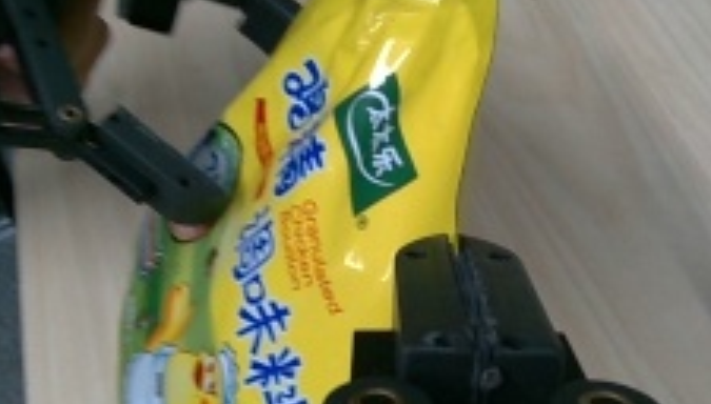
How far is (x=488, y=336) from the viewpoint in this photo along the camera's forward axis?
3.18 inches

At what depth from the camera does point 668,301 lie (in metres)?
0.21

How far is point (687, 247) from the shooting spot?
0.719ft

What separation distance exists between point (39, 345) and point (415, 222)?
0.22 meters

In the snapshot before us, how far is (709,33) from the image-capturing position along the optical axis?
254 mm

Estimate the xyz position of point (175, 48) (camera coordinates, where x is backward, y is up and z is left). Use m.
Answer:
(-0.360, 0.078, 0.092)

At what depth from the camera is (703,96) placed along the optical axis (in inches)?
9.54

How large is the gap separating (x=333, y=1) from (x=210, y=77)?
161mm

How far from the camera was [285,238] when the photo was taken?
0.17 m

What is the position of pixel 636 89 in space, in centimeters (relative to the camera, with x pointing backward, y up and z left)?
(-25.3, 4.2, -10.5)

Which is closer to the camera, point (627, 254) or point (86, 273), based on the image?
point (627, 254)

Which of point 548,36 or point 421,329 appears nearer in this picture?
point 421,329

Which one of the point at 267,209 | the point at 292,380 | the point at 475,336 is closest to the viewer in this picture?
the point at 475,336

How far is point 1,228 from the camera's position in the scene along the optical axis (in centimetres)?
131.2

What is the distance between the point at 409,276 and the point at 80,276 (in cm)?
24.6

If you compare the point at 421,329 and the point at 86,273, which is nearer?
the point at 421,329

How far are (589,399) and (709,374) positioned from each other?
0.15m

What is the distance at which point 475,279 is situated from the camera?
10.0 cm

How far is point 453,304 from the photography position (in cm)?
9.0

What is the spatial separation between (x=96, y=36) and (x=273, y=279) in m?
0.14

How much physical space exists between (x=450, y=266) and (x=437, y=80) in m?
0.06

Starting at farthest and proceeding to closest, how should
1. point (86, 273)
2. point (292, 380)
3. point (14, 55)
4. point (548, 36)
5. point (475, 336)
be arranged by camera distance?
point (86, 273) → point (548, 36) → point (14, 55) → point (292, 380) → point (475, 336)

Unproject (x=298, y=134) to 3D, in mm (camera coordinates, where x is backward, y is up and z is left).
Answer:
(-189, 18, 15)
